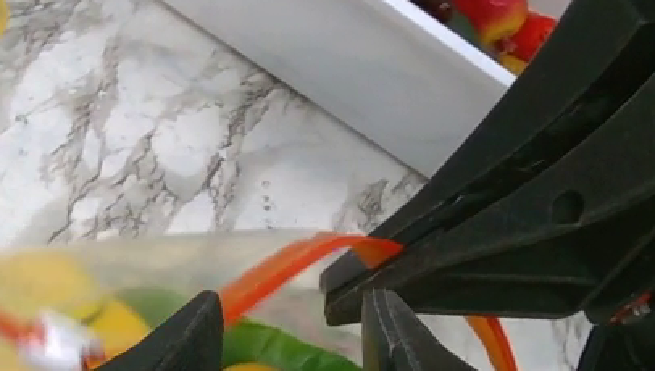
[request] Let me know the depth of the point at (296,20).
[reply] Around 480 mm
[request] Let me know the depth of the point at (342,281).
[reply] Around 207 mm
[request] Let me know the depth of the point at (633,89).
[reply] Around 171 mm
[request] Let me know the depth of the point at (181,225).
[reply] Around 458 mm
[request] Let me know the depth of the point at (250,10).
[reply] Around 495 mm
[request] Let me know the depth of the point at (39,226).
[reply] Around 418 mm
